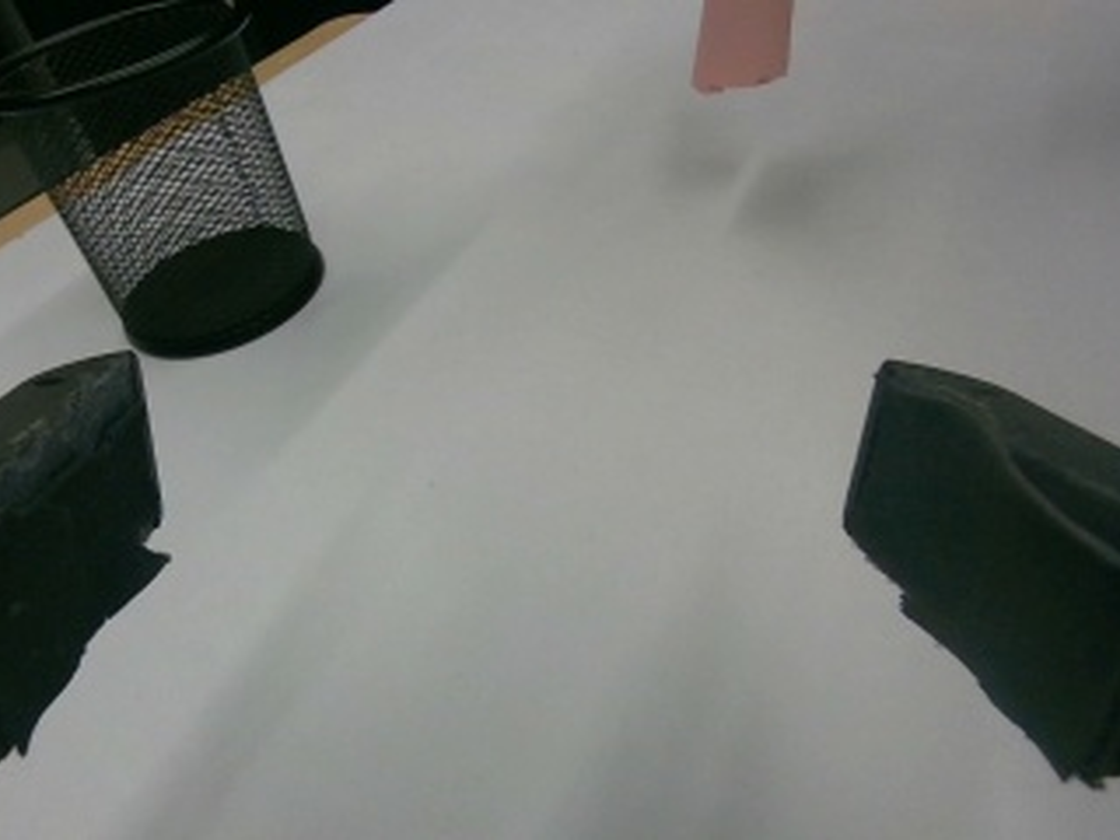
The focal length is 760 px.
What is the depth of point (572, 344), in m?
0.243
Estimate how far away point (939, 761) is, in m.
0.134
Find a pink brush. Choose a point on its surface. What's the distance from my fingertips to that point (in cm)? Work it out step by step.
Where the fingertips would meet: pixel (516, 433), depth ≈ 11.2 cm
Pink brush: pixel (740, 61), depth ≈ 24.8 cm
Ahead = object depth - fingertip depth = 24.8 - 11.2 = 13.6 cm
Right of the fingertips ≈ 8.6 cm
Down from the fingertips ≈ -12.0 cm
Distance = √(ahead² + right² + down²) = √(13.6² + 8.6² + (-12.0)²) = 20.1 cm
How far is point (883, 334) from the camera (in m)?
0.217
